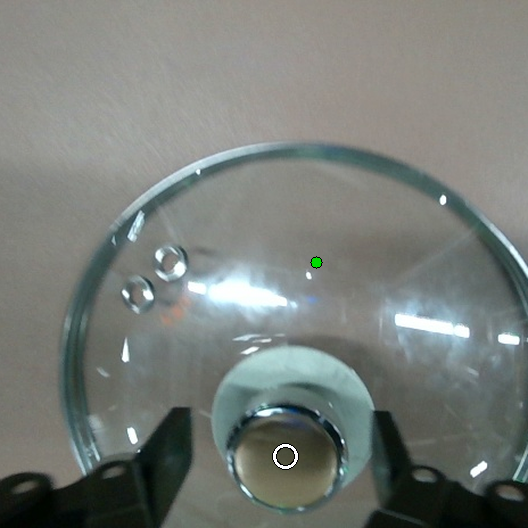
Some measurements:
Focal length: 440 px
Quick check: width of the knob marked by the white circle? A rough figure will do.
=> A gripper closing on the knob marked by the white circle needs an opening of about 4 centimeters.
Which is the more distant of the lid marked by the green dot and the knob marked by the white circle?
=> Ranking the lid marked by the green dot and the knob marked by the white circle by depth, the farther comes out as the lid.
